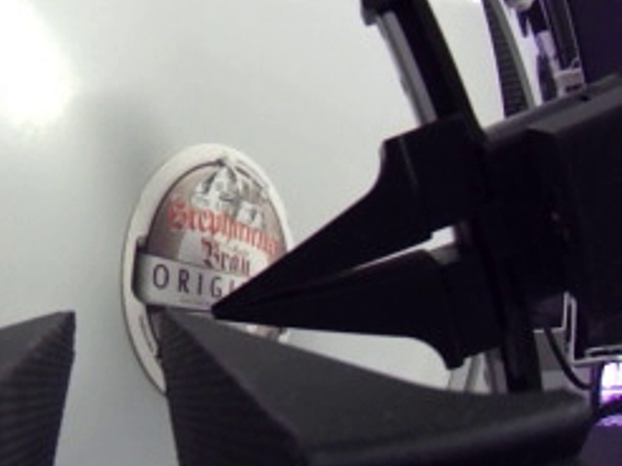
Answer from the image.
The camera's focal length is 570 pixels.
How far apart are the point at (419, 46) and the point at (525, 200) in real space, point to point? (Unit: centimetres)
5.8 cm

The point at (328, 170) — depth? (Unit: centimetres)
29.4 cm

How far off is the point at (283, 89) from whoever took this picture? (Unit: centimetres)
26.3 cm

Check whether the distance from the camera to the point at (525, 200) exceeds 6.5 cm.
yes

